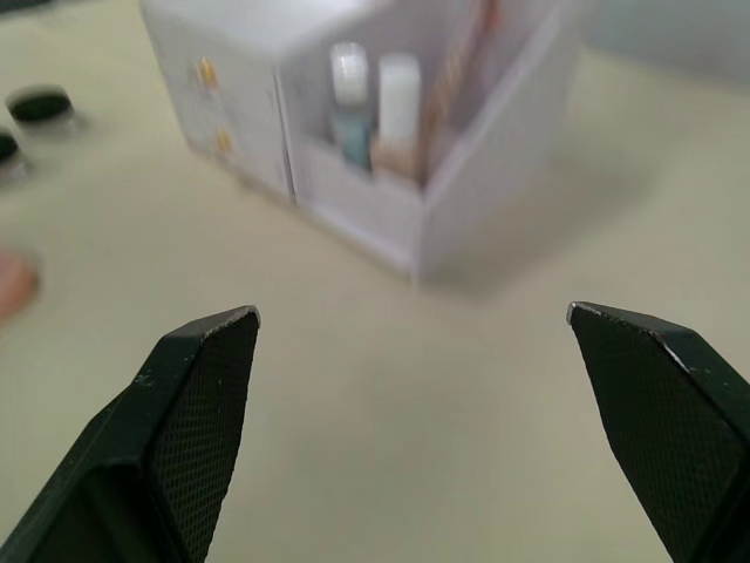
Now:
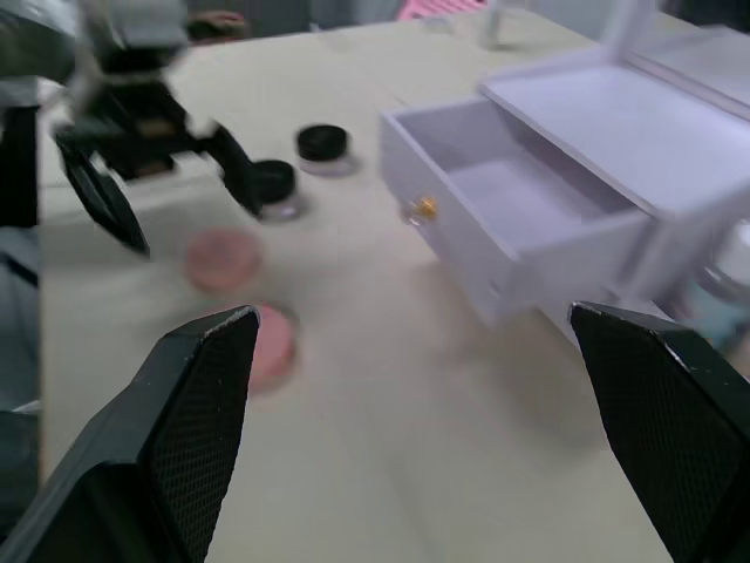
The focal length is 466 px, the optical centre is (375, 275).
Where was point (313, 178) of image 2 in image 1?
[43, 143]
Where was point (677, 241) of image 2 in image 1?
[304, 81]
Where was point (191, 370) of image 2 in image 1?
on the gripper
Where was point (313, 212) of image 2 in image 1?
[46, 170]
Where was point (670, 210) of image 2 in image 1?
[280, 54]
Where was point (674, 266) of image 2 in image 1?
[320, 107]
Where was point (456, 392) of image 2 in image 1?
[193, 266]
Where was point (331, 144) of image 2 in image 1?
[51, 106]
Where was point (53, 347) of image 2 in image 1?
out of view
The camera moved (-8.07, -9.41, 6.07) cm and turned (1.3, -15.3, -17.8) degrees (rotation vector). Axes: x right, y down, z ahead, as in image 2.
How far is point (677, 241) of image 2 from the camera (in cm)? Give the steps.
Same point in image 1: (304, 81)
Lens distortion: small
With the camera's turn undone = (304, 81) rotated by (-1.3, 15.3, 17.8) degrees = (489, 98)
Shift in x = 489 − 677 = -188 px
Pixels from centre = 489 − 375 = 114 px
Depth = (focal length × move right − pixels from centre × move ahead) / shift = (466 × (-8.07) − 114 × 6.07) / (-188) = (-3760.62 − 691.98) / (-188) = -4452.6 / (-188) = 23.7 cm
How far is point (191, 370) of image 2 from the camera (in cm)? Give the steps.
Same point in image 1: it moves with the camera, so can't triangulate
Estimated depth ≈ 6.8 cm
